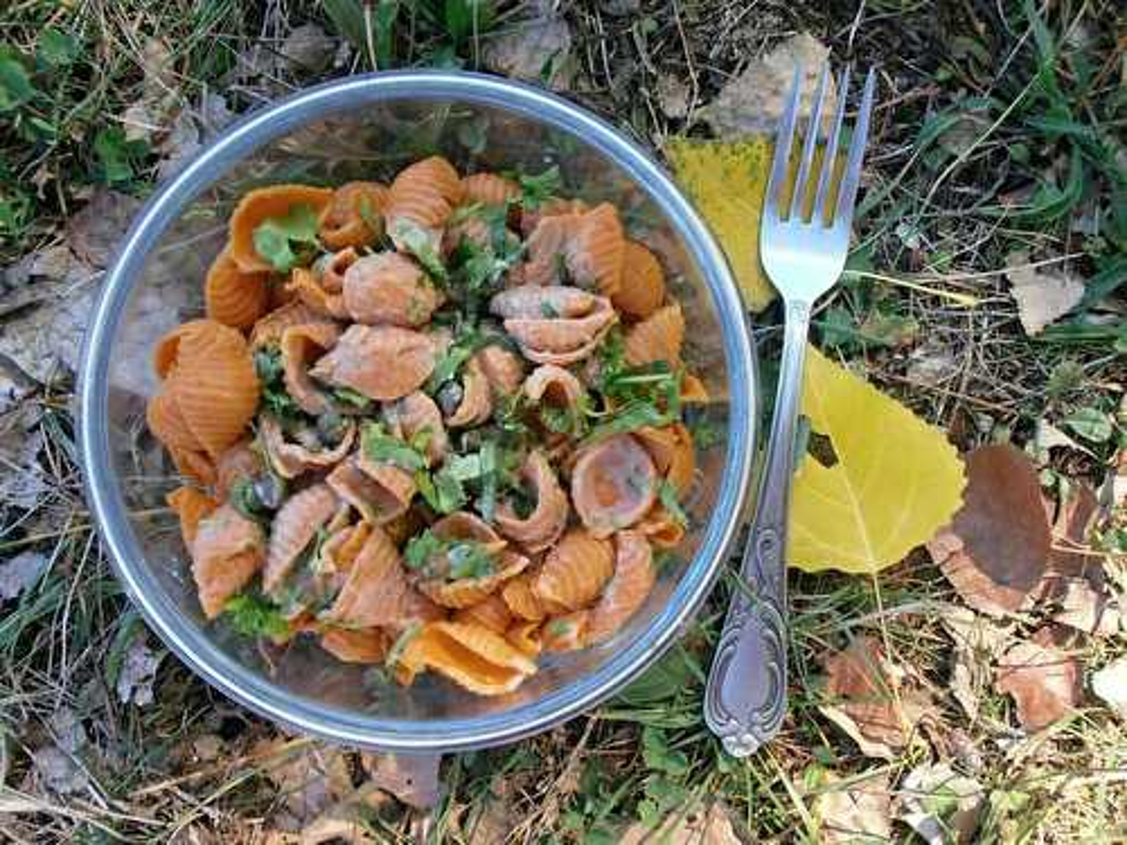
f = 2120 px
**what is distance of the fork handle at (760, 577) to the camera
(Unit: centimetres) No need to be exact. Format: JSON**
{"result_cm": 58}

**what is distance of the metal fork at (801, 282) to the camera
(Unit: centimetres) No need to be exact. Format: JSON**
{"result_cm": 59}

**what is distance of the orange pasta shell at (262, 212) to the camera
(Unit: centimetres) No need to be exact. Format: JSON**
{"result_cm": 54}

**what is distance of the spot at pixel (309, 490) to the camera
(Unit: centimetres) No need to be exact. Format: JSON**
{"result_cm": 52}

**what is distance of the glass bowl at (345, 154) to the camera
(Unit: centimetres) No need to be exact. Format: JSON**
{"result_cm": 57}

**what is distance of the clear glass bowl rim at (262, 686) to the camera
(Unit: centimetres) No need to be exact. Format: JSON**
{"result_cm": 55}

